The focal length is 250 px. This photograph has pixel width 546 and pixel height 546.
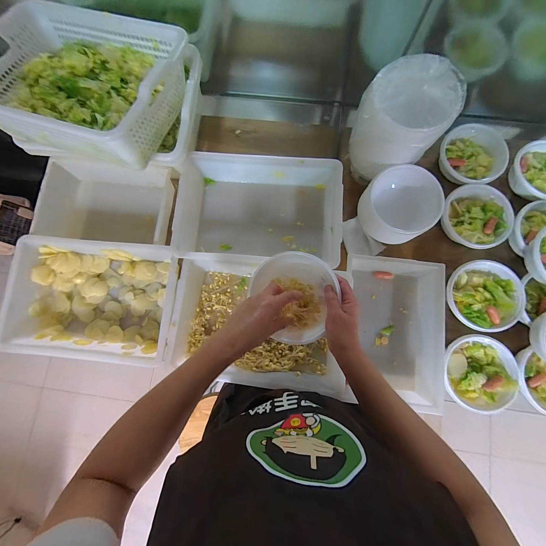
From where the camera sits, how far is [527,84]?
65.5cm

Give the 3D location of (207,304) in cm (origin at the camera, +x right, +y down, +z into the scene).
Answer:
(-17.1, 8.2, 65.0)

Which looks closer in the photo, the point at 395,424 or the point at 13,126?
the point at 395,424

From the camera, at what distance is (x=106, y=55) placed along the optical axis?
0.601 m

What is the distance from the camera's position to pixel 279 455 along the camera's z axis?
0.221m

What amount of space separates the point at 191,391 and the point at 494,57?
1.079 m

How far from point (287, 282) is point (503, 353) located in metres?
0.545

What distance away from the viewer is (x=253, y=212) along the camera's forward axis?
2.293 ft

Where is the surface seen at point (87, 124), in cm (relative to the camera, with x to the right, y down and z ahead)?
(-41.9, -33.6, 56.2)

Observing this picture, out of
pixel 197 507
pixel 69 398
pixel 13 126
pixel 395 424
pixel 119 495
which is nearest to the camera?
pixel 197 507

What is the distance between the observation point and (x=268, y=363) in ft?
1.980

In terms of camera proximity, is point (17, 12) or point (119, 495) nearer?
point (119, 495)

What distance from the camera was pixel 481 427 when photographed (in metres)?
1.293

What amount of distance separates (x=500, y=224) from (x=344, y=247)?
15.24 inches

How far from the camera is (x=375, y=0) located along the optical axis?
24.42 inches

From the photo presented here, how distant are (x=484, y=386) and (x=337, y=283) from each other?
473 mm

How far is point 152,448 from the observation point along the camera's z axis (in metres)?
0.289

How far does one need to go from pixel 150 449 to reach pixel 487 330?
0.712 meters

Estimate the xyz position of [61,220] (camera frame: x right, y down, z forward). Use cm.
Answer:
(-59.0, -14.6, 69.4)

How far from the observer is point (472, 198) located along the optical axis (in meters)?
0.653

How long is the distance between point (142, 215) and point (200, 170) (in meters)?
0.232

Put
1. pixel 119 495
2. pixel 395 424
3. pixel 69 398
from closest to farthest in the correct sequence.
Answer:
pixel 119 495, pixel 395 424, pixel 69 398
